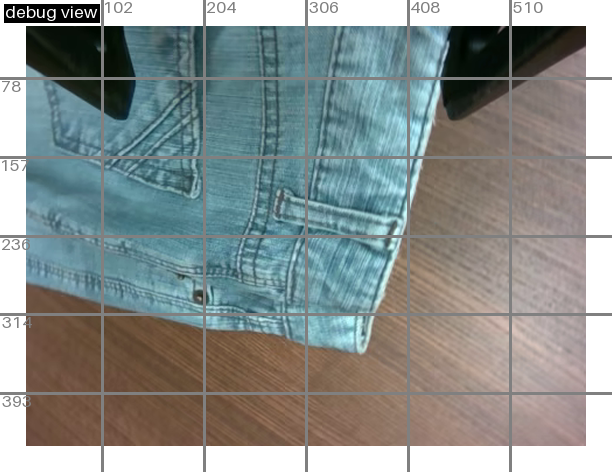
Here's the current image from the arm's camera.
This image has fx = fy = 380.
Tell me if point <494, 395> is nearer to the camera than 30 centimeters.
Yep
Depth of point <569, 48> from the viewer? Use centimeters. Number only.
6.3
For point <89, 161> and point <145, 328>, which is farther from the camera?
point <145, 328>
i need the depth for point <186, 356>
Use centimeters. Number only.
22.9
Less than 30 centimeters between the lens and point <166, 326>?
Yep
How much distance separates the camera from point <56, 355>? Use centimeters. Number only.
25.3
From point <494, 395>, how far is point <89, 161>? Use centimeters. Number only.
24.4
